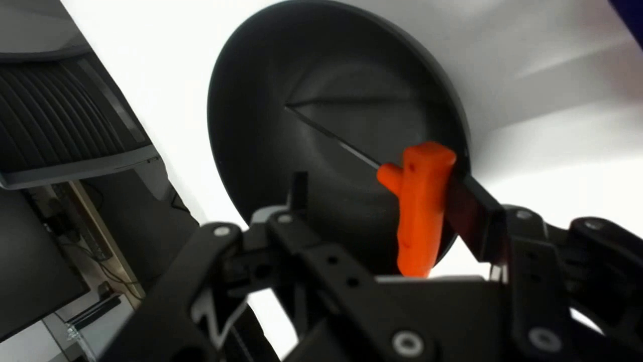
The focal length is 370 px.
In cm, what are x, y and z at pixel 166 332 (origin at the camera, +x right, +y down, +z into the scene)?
(-3.4, 3.2, 7.9)

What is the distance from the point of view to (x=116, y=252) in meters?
1.766

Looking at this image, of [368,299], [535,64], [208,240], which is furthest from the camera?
[535,64]

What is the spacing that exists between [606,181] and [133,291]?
6.526 ft

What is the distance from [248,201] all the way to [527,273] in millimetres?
242

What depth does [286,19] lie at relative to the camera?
227 millimetres

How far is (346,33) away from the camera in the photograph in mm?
230

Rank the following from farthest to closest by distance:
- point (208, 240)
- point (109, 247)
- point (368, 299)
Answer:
point (109, 247) > point (208, 240) > point (368, 299)

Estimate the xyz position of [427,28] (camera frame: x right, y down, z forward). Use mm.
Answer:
(66, -98, 234)

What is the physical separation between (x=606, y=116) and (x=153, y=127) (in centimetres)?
39.9

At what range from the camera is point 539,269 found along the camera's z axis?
8.9 centimetres

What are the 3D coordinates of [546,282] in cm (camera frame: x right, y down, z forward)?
(5.1, 2.3, 8.5)

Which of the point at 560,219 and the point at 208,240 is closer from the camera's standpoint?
the point at 208,240

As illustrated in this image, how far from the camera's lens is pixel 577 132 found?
0.211 m

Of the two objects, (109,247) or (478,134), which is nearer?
(478,134)

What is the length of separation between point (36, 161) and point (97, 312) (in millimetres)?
939

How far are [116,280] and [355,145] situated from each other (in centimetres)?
196.0

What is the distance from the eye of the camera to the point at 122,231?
2.412 metres

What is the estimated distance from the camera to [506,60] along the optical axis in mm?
217

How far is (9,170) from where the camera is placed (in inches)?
44.70

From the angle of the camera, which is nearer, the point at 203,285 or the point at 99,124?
the point at 203,285

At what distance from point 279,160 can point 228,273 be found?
19.9 cm

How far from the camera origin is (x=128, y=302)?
1887 millimetres
